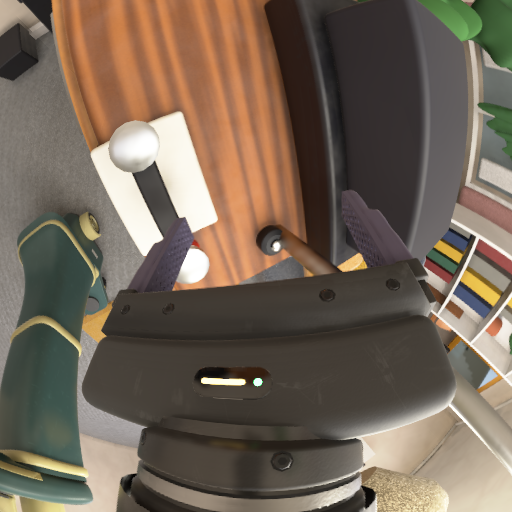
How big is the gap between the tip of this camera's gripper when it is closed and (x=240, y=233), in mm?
196

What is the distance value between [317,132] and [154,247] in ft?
0.776

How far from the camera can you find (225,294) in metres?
0.068

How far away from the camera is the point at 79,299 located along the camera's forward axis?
2.135ft

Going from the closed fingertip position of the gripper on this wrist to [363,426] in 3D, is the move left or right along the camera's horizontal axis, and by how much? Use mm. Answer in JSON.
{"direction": "right", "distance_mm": 17}

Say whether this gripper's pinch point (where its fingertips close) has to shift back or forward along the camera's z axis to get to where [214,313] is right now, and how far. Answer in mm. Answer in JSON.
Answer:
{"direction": "back", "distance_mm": 87}

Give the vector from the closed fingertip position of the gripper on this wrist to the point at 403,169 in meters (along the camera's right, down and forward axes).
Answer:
(0.151, -0.062, 0.032)

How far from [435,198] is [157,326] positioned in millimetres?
302

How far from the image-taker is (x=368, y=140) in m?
0.204

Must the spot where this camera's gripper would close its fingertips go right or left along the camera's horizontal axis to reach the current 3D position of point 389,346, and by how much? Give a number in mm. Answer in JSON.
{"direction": "right", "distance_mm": 27}

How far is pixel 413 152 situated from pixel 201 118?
0.243 m

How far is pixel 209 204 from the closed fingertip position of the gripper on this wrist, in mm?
154

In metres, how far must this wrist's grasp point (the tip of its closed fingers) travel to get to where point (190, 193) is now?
0.152

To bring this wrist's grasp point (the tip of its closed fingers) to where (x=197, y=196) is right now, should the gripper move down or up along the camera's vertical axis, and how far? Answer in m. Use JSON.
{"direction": "up", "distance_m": 0.048}

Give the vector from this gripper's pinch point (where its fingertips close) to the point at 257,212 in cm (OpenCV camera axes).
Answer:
(-0.2, -3.9, 18.8)

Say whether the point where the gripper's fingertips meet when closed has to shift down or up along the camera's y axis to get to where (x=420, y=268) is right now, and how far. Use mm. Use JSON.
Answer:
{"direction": "down", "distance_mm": 34}

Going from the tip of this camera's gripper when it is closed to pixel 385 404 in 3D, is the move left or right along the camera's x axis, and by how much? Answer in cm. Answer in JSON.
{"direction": "right", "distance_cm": 2.2}

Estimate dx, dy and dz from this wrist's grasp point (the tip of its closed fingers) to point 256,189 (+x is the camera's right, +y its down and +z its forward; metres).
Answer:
(-0.004, -0.070, 0.166)

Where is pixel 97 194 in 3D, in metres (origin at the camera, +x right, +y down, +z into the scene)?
(-0.829, -0.322, 0.904)

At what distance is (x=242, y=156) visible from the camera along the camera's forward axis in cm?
28.0
